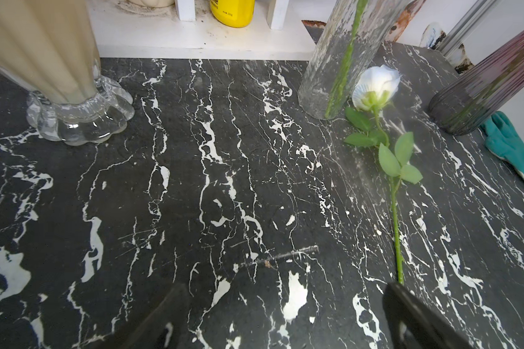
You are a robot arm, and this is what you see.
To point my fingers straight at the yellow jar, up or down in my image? up
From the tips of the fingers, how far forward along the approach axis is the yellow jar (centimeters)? 35.2
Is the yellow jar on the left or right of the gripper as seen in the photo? left
